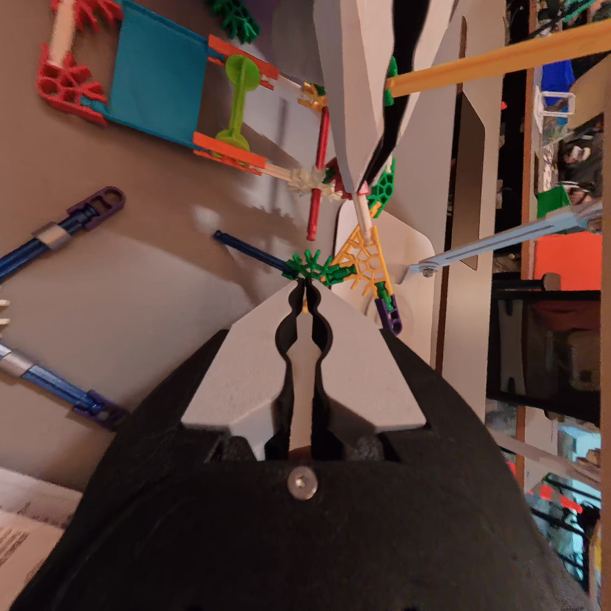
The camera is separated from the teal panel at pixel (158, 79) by 0.129 m.
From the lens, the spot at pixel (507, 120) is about 1.704 m away.
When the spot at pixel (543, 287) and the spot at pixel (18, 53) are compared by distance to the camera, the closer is the spot at pixel (18, 53).
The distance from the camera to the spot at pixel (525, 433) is 1.186 m.
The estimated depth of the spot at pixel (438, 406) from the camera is 0.068 m.
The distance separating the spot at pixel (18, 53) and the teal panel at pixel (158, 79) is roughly 0.053 m.
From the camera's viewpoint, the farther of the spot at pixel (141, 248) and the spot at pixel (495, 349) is the spot at pixel (495, 349).
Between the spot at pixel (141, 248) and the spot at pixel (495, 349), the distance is 1.372 m.
